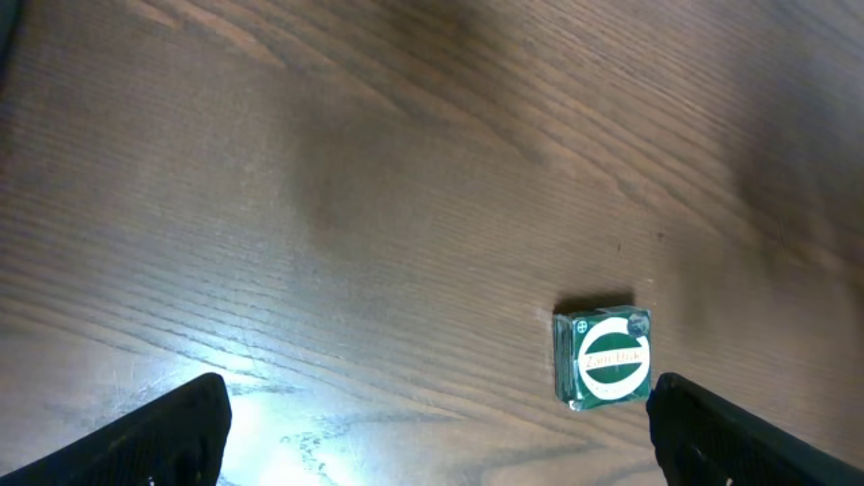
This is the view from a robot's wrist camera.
(1) In a straight line, how far is the dark green Zam-Buk ointment box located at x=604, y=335 from the fingertips?
Solution: The separation between the fingertips and the dark green Zam-Buk ointment box measures 8.9 inches.
